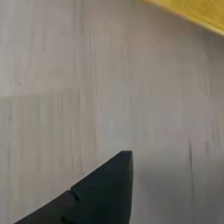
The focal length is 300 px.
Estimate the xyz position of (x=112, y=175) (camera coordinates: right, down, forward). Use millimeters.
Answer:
(0, 17, 82)

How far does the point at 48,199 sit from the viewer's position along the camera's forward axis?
4.73 inches

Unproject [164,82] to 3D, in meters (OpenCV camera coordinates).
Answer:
(0.021, -0.012, 0.119)

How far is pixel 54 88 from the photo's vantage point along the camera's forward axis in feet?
0.43

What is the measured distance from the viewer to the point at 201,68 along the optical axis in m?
0.12

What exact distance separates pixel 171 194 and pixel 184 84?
0.04m

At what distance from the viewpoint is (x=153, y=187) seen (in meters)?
0.11

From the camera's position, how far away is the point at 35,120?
5.11 inches

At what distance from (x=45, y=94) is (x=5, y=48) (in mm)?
30

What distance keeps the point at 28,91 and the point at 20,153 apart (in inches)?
1.03

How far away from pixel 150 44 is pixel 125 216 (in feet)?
0.23

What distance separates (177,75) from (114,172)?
0.05 m

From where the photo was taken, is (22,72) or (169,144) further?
(22,72)

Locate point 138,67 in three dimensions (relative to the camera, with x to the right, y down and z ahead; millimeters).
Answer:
(11, -18, 123)

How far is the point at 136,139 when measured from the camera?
0.12 meters

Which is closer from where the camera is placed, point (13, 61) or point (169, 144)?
point (169, 144)

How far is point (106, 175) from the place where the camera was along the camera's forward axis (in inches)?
3.22

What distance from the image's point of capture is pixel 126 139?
0.385 ft

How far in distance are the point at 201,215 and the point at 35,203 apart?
63mm

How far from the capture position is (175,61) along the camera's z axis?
11.9 centimetres
